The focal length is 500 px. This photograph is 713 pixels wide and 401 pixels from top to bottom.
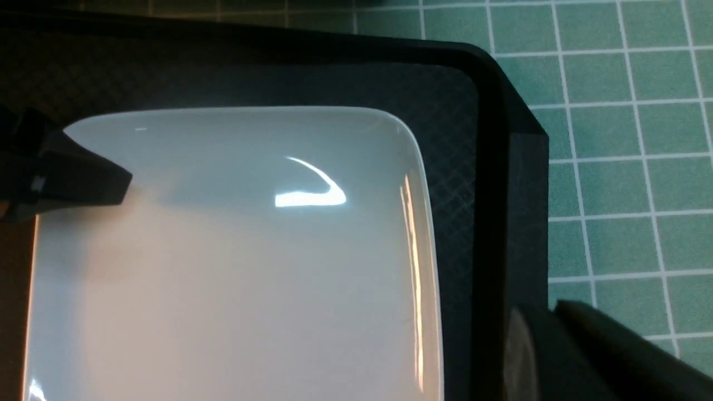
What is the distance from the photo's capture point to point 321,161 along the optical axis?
332 mm

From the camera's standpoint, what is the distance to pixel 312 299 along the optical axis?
0.312m

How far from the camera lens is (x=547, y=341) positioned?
0.093 metres

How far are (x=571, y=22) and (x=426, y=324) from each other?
23.7 cm

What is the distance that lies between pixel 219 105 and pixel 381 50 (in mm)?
115

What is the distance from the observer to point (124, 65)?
342 millimetres

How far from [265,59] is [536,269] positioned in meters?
0.222

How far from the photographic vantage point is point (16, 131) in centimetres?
24.3

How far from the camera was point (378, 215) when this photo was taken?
1.068 ft

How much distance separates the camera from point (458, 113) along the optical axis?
342mm

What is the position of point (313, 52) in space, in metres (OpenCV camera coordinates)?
(-0.036, -0.107, 0.345)

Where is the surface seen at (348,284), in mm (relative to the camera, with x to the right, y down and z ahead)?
(-11, 47, 315)

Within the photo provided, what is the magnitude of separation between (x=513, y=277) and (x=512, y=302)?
0.048 ft

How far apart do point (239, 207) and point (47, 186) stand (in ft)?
0.352

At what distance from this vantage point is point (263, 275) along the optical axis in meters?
0.315

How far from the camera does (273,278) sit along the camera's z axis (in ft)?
1.032

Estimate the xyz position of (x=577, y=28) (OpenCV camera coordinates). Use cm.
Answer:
(15.0, -12.9, 36.1)

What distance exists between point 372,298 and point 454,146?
0.374 feet
